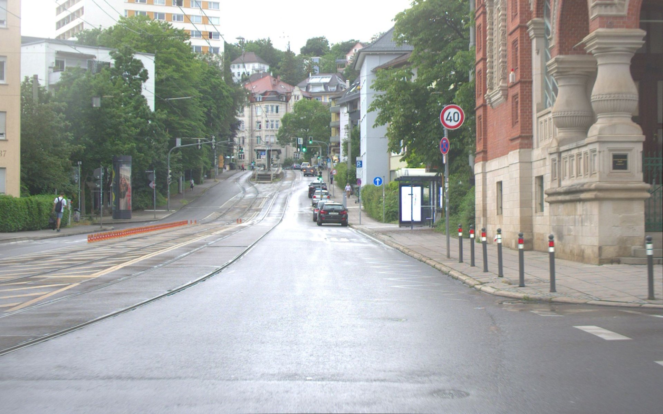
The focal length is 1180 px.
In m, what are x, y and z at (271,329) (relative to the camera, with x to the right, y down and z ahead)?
(-0.60, 1.32, 12.29)

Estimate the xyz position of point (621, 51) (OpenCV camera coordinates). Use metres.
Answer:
(5.66, -2.91, 22.89)

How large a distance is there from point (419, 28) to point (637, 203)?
93.0 feet

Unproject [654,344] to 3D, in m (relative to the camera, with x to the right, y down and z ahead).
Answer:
(3.03, 1.31, 11.02)

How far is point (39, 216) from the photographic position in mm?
56320

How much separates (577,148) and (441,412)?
1870cm

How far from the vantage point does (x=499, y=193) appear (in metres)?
36.9

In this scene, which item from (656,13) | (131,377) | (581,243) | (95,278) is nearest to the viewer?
(131,377)

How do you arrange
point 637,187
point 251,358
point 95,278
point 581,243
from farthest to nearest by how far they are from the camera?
point 581,243 → point 637,187 → point 95,278 → point 251,358

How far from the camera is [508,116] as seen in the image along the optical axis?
35377 mm

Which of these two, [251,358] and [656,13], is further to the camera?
[656,13]

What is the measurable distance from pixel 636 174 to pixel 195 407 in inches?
649

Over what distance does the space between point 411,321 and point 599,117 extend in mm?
14480

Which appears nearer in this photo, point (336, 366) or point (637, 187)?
point (336, 366)

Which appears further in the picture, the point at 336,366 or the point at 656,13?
the point at 656,13

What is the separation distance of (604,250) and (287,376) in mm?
14898

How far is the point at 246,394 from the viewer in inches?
334

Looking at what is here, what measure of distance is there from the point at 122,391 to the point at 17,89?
171 ft

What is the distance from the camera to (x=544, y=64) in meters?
30.8

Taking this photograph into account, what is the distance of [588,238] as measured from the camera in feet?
79.7

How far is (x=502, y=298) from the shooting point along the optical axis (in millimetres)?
17683

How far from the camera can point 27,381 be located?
910 centimetres

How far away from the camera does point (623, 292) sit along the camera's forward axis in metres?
17.0
